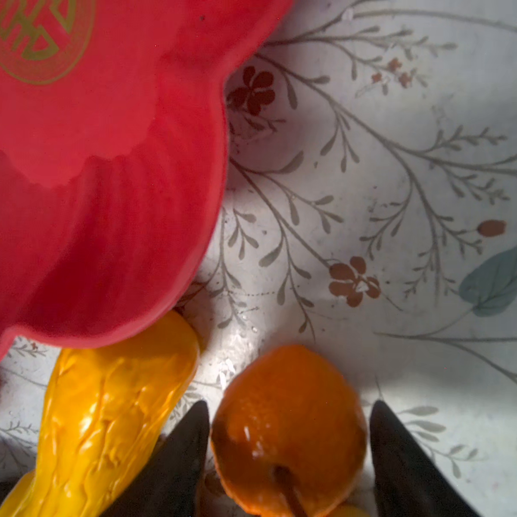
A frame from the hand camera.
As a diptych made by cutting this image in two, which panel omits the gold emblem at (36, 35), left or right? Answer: right
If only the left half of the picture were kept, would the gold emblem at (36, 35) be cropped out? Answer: no
